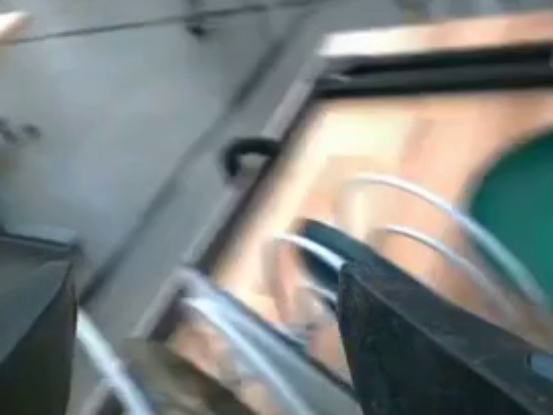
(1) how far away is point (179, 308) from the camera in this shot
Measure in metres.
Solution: 0.654 m
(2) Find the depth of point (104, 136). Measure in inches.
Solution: 114.7 in
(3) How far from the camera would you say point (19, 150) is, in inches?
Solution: 120.6 in
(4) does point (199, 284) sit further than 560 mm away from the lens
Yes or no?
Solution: No
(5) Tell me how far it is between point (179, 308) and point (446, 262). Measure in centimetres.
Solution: 25.2 cm
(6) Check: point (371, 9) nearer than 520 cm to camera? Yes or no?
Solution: Yes
